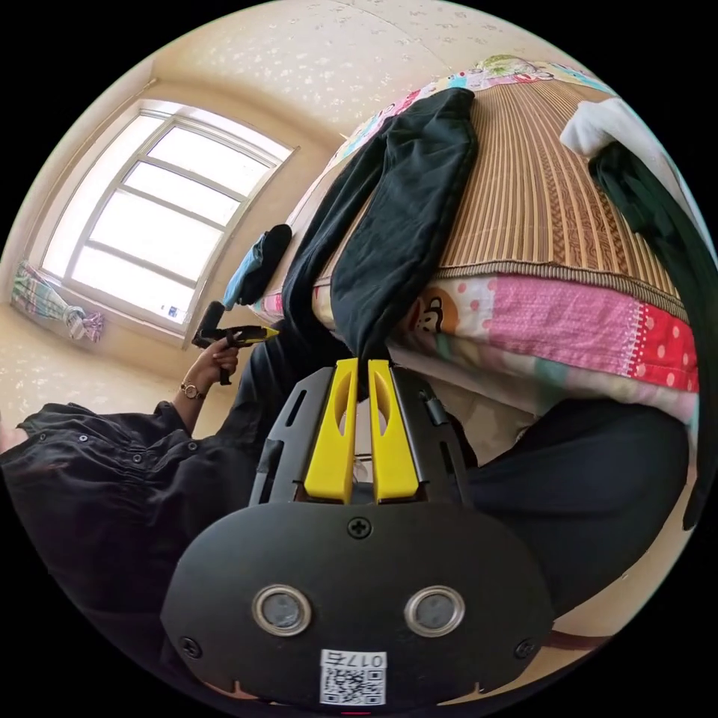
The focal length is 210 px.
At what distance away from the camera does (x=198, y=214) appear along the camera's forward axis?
1059mm

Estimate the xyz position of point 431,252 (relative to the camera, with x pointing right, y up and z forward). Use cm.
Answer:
(6.5, 9.9, 16.0)

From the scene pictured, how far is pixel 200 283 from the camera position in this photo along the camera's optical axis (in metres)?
1.186

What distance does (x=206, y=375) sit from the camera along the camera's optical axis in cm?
37.1

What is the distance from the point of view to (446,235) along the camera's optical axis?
16.3 cm

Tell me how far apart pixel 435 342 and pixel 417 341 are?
0.022m

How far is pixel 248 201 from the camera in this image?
46.36 inches

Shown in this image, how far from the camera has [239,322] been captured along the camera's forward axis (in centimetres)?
139.8

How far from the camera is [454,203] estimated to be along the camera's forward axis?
0.518 feet

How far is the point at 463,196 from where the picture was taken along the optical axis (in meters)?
0.161

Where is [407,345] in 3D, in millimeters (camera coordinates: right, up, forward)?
(58, 25, 240)

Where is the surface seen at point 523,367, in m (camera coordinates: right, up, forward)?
(0.140, 0.000, 0.145)

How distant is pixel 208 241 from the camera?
1.186m
